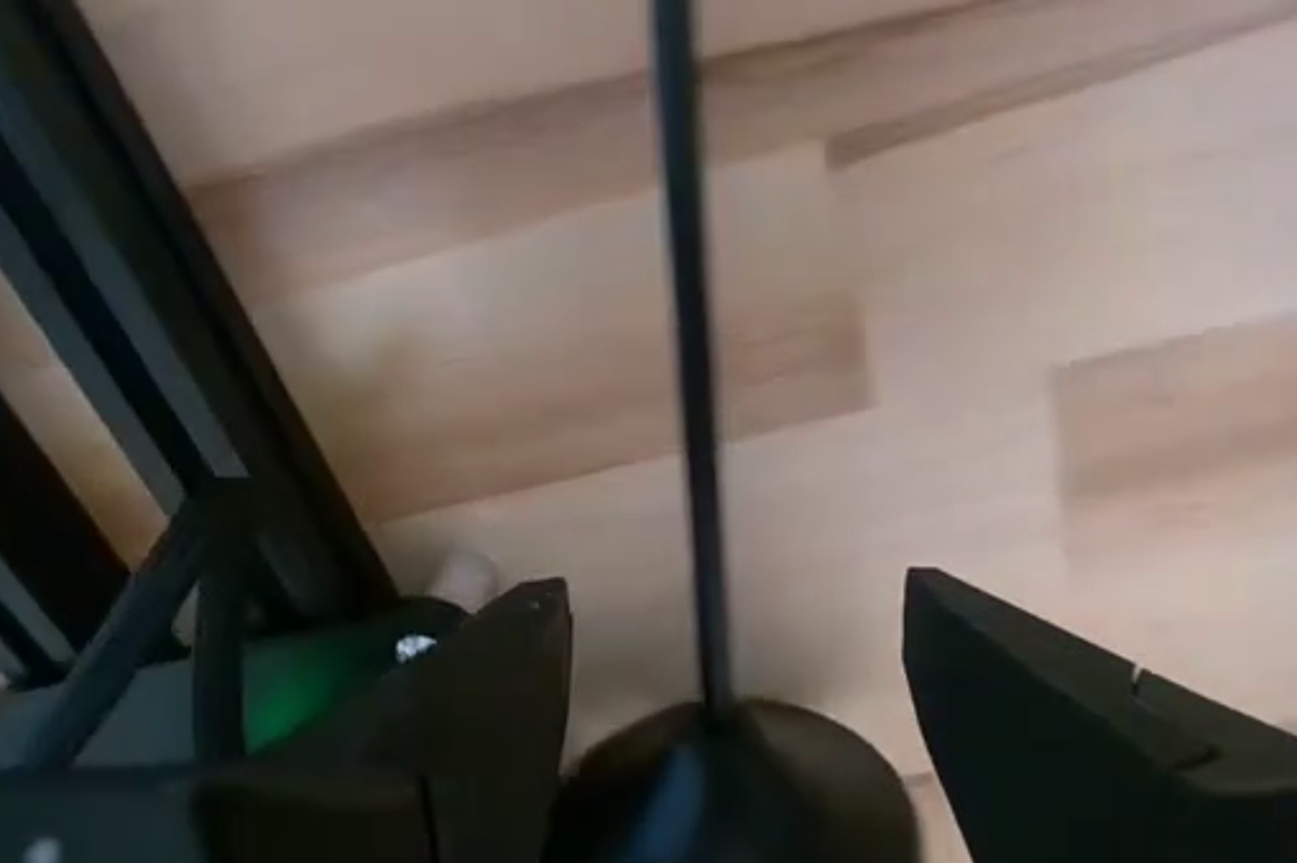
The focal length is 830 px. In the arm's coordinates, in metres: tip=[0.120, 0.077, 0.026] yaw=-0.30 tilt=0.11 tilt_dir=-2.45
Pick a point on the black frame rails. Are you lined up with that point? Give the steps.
Black frame rails: pixel (75, 333)
Spot straight below the gripper: (739, 454)
Gap right in the picture ≈ -0.105 m
Gap up in the picture ≈ 0.028 m
Picture right, in the arm's axes = (cos(yaw), sin(yaw)) = (cos(-0.30), sin(-0.30)) = (0.955, -0.296)
Picture up, in the arm's axes = (-sin(yaw), cos(yaw)) = (0.296, 0.955)
Move = gap right * picture right + gap up * picture up = -0.105 * (0.955, -0.296) + 0.028 * (0.296, 0.955) = (-0.092, 0.058) m
New position = tip + move = (0.120, 0.077) + (-0.092, 0.058) = (0.028, 0.135) m
Distance to move = sqrt((-0.092)^2 + 0.058^2) = 0.109 m
Lined up (within 0.02 m)? 0.109 >= 0.02, so no
